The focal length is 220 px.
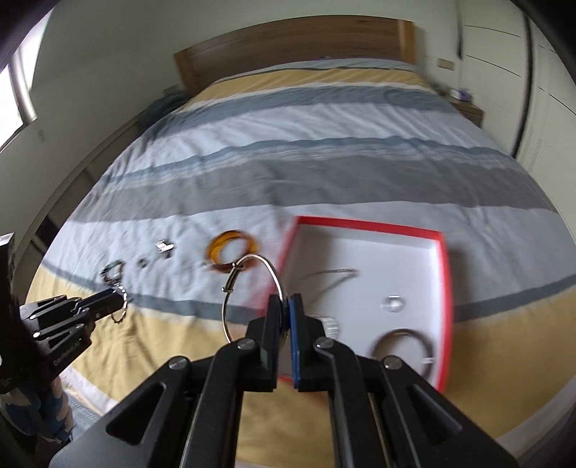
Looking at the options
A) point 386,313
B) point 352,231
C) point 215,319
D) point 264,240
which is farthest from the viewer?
point 264,240

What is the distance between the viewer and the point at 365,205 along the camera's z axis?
0.346m

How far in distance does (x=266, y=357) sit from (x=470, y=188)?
0.486 metres

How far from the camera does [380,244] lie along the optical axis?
0.962ft

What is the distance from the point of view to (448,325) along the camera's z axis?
0.175 metres

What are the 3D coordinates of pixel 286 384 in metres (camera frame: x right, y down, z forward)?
(0.002, 0.151, 0.200)

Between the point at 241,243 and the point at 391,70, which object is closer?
the point at 241,243

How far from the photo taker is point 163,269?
0.339m

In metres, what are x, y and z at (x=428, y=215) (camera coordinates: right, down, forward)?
(0.233, -0.044, 0.305)

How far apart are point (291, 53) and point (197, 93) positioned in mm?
844

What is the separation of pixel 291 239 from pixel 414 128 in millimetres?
549

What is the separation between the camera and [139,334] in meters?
0.268

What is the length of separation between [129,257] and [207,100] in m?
1.163

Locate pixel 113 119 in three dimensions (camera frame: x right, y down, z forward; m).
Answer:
(-1.378, -0.989, 1.158)

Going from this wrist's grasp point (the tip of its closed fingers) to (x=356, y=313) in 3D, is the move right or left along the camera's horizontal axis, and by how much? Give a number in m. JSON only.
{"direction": "right", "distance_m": 0.084}

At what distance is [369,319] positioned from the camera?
23.8 cm

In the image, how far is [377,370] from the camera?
0.215 ft

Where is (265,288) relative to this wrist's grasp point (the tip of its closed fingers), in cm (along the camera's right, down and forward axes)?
(-2.7, 2.4, 15.6)

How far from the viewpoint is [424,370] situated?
17.9 centimetres

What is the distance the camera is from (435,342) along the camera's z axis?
0.627 feet

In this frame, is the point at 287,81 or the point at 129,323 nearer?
the point at 129,323

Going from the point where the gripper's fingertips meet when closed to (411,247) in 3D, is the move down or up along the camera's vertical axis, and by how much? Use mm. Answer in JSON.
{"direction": "up", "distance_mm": 30}

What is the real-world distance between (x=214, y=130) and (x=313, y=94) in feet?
1.570

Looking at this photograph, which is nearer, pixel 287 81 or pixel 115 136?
pixel 287 81

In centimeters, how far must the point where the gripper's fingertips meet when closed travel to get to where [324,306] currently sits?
14.4

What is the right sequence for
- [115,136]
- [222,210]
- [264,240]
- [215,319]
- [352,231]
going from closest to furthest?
[215,319] → [352,231] → [264,240] → [222,210] → [115,136]

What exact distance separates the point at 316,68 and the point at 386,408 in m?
1.472
